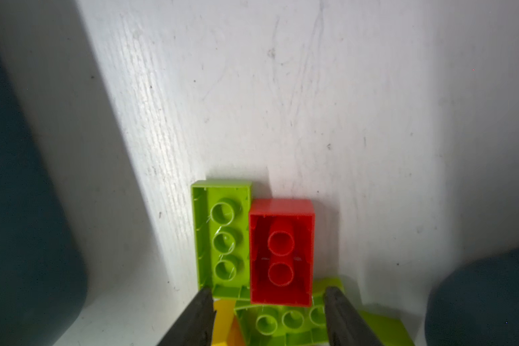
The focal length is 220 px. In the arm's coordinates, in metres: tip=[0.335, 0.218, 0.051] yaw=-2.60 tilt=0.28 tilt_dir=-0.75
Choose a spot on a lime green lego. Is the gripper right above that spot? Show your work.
Lime green lego: pixel (221, 199)
Where the gripper would land: (267, 265)
Offset right in the image: about -0.026 m
Offset up in the image: about 0.030 m
Image right, in the arm's axes = (cos(yaw), sin(yaw)) = (cos(-2.60), sin(-2.60)) = (-0.857, -0.516)
Image up, in the arm's axes = (-sin(yaw), cos(yaw)) = (0.516, -0.857)
Move = offset right * image right + offset up * image up = -0.026 * (-0.857, -0.516) + 0.030 * (0.516, -0.857) = (0.038, -0.012) m
Goal = tip + move = (0.335, 0.218) + (0.038, -0.012) = (0.373, 0.206) m
Distance to move = sqrt(0.038^2 + (-0.012)^2) = 0.040 m
Lined up (within 0.02 m)? 0.040 >= 0.02, so no
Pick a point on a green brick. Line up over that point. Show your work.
Green brick: pixel (390, 331)
Where the gripper would land: (267, 265)
Offset right in the image: about 0.069 m
Offset up in the image: about -0.042 m
Image right, in the arm's axes = (cos(yaw), sin(yaw)) = (cos(-2.60), sin(-2.60)) = (-0.857, -0.516)
Image up, in the arm's axes = (-sin(yaw), cos(yaw)) = (0.516, -0.857)
Move = offset right * image right + offset up * image up = 0.069 * (-0.857, -0.516) + (-0.042) * (0.516, -0.857) = (-0.081, 0.000) m
Goal = tip + move = (0.335, 0.218) + (-0.081, 0.000) = (0.254, 0.218) m
Distance to move = sqrt((-0.081)^2 + 0.000^2) = 0.081 m
Lined up to begin with (within 0.02 m)? 0.081 >= 0.02, so no
